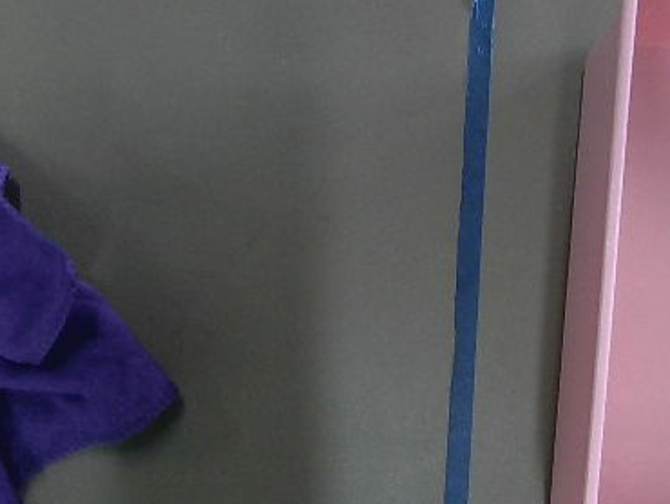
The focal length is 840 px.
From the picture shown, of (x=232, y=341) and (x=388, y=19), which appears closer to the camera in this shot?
(x=388, y=19)

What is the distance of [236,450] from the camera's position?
377mm

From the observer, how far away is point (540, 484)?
1.194 feet

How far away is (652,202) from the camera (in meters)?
0.343

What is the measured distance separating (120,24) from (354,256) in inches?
5.54

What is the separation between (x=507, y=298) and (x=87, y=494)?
0.666ft

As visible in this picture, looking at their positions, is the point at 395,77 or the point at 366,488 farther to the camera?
the point at 366,488

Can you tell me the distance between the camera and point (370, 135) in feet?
1.161

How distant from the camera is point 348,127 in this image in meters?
0.355

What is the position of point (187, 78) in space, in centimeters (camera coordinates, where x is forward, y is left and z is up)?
(35.9, 6.3, 7.4)

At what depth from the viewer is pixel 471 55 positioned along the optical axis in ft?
1.133

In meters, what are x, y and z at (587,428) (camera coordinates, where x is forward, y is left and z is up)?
(0.262, -0.079, -0.055)

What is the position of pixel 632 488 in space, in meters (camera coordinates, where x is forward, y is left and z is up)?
(0.358, -0.127, -0.101)

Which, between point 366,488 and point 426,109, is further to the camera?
point 366,488

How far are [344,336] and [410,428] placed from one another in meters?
0.049

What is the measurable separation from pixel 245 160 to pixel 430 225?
8.4cm

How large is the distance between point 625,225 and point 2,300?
0.842 feet

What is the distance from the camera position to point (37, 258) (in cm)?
34.6

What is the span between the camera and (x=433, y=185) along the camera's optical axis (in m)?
0.354

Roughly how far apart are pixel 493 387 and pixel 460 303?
0.126 ft

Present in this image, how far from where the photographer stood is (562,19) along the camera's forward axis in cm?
34.0
